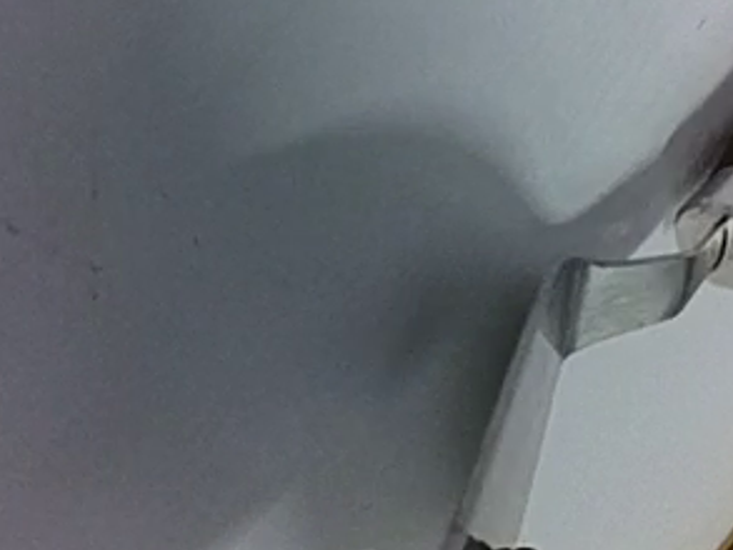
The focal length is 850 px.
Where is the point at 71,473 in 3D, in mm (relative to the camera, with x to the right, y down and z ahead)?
(-33, 23, 90)

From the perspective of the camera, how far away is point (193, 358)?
3.73 inches

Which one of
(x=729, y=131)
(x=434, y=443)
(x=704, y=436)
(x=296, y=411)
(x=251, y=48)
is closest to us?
(x=251, y=48)

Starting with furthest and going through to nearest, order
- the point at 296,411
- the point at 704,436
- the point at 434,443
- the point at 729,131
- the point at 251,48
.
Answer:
the point at 704,436, the point at 729,131, the point at 434,443, the point at 296,411, the point at 251,48

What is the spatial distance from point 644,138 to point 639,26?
2.1cm

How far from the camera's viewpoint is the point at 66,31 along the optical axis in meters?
0.071

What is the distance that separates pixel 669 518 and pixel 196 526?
154 millimetres

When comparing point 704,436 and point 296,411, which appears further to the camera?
point 704,436

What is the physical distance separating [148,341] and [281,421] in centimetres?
2.4

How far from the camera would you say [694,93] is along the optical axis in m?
0.142

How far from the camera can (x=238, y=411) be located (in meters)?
0.102

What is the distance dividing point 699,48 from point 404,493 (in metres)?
0.091

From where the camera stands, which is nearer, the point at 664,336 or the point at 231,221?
the point at 231,221

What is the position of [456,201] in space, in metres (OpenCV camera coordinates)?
(0.012, -0.010, 0.113)

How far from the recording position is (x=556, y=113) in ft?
0.390

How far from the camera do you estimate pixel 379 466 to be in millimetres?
123

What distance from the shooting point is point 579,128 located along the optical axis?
12.4 cm

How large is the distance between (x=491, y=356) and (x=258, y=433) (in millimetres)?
42

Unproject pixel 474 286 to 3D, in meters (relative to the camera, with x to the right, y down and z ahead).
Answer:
(0.015, 0.002, 0.121)

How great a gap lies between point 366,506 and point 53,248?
0.066 metres

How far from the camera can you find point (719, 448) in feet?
0.722

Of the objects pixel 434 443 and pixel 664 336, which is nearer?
pixel 434 443

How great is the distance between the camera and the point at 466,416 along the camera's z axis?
133mm
